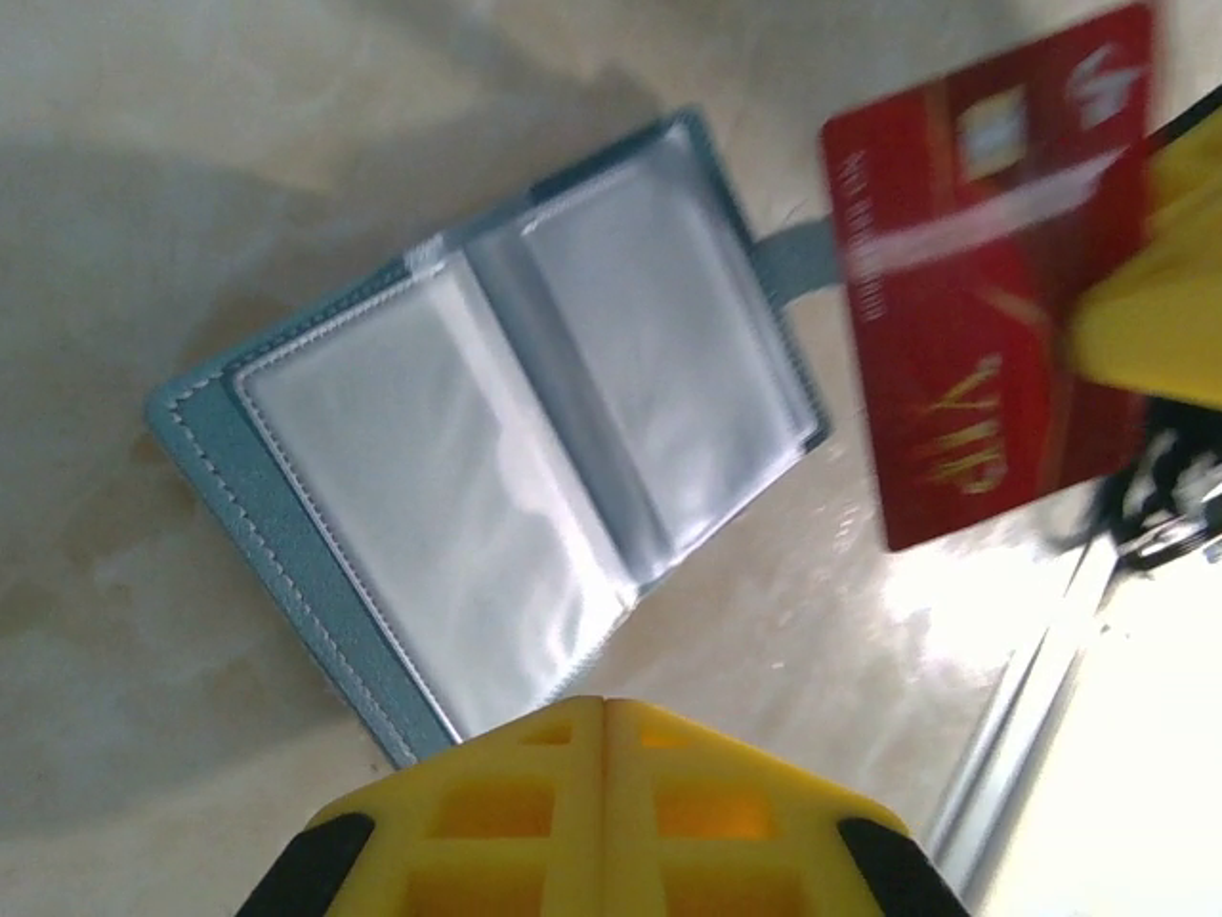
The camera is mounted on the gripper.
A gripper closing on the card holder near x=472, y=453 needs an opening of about 0.10 m.
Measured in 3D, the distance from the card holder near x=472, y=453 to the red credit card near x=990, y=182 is 0.11 m.
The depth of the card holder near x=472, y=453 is 0.16 m.
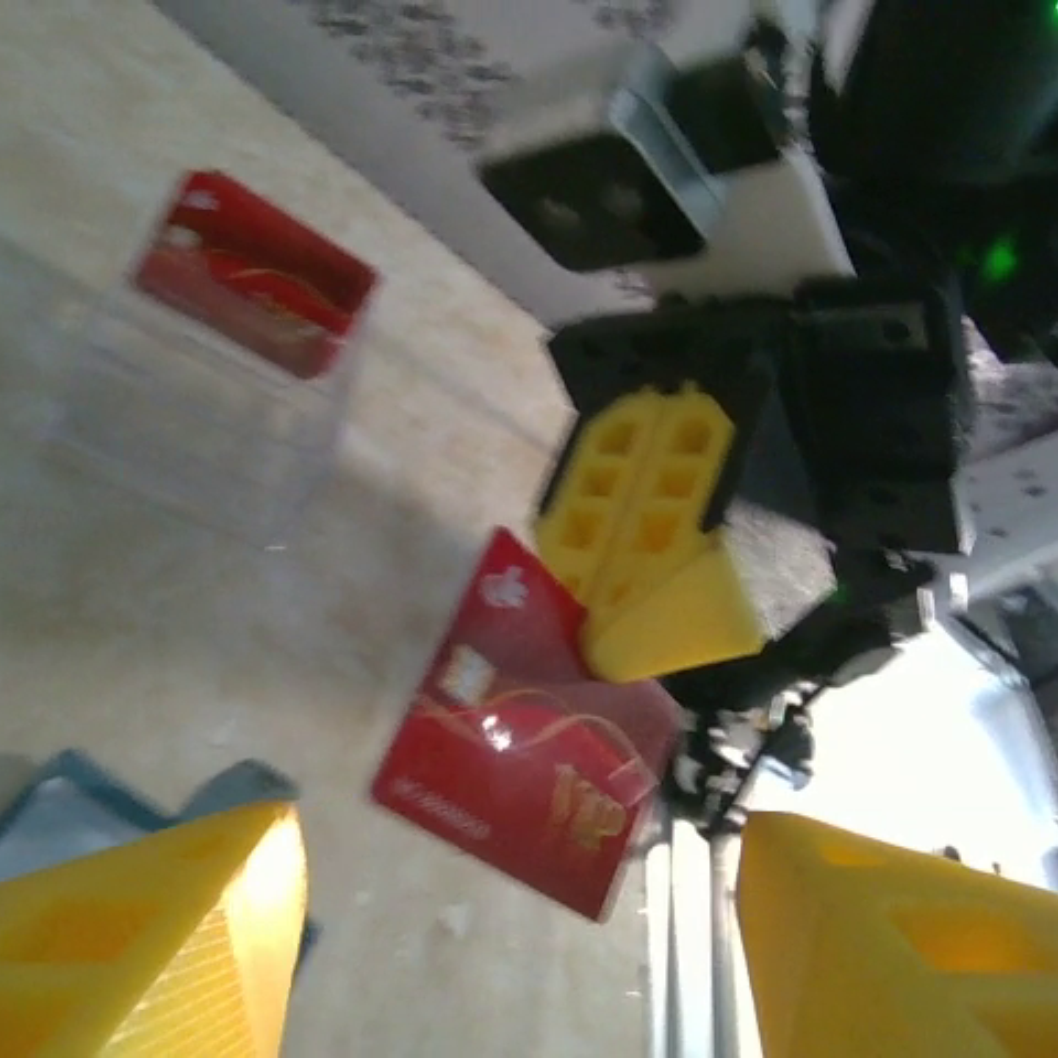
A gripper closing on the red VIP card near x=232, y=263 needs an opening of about 0.06 m.
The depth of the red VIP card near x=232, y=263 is 0.37 m.
